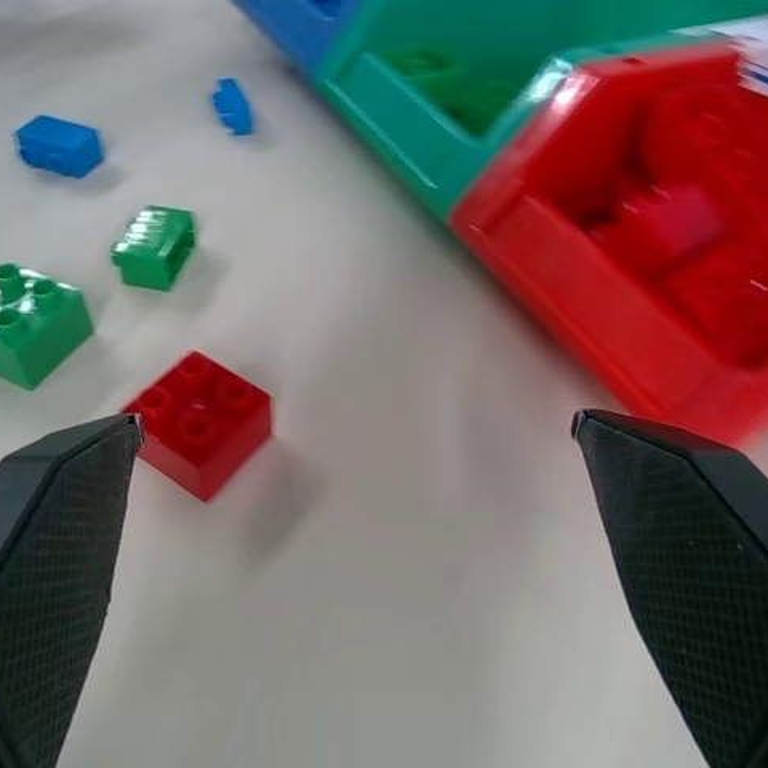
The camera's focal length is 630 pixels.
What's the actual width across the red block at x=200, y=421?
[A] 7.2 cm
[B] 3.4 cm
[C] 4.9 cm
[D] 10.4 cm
B
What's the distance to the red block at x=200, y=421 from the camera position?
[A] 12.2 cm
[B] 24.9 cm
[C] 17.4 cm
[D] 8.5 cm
C
